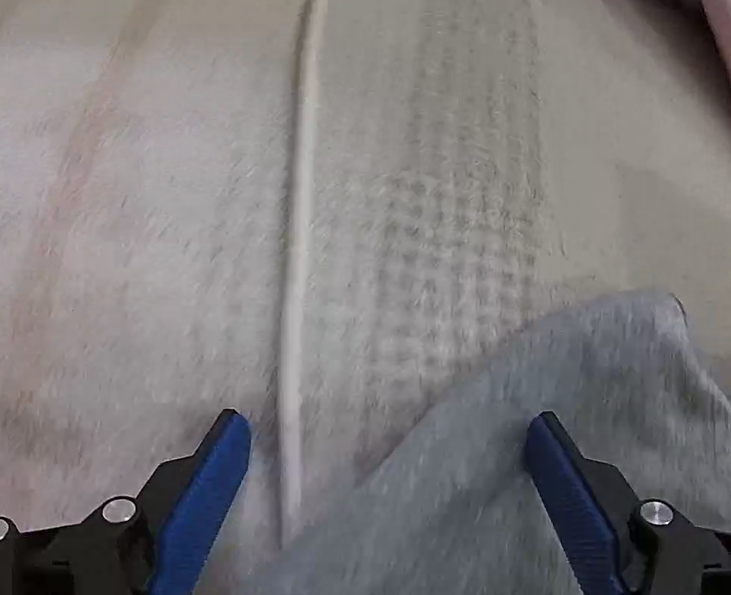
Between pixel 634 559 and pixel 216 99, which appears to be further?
pixel 216 99

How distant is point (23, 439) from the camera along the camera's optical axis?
100mm

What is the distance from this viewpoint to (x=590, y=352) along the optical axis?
0.12 m

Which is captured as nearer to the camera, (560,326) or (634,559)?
(634,559)

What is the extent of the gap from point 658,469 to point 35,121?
229 mm

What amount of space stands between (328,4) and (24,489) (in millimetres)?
189

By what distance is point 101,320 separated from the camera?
113 mm

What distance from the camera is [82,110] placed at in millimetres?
125

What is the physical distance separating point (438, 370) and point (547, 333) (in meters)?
0.03

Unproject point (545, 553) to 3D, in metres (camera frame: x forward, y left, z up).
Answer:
(0.105, -0.047, -0.069)

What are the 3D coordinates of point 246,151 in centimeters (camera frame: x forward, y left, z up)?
(13.1, 3.6, 4.3)

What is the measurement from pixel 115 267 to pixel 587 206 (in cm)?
15.6

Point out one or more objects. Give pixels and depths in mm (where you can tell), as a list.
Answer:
- grey fleece garment (465, 568)
- pale bed sheet (6, 261): 110 mm
- white cord (305, 170)

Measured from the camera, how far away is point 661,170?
0.17 meters

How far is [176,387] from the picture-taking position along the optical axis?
0.11 metres

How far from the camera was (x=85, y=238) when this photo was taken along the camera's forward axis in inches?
4.62

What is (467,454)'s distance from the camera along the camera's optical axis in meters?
0.11
